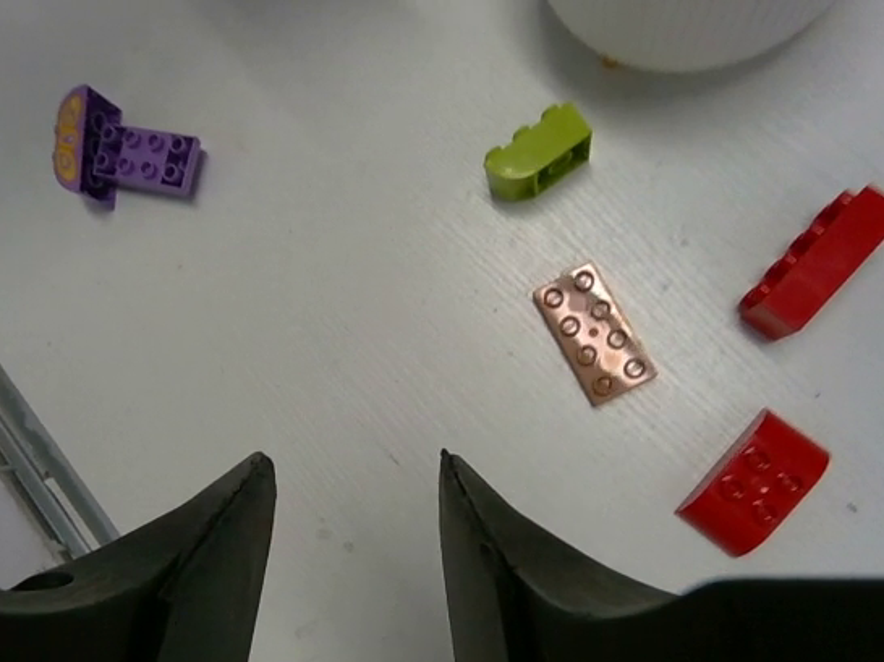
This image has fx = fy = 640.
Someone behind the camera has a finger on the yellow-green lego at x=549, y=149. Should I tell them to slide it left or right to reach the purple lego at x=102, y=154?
left
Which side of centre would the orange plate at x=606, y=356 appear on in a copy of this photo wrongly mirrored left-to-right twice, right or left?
right
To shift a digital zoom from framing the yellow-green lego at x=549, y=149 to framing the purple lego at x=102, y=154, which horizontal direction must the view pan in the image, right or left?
left
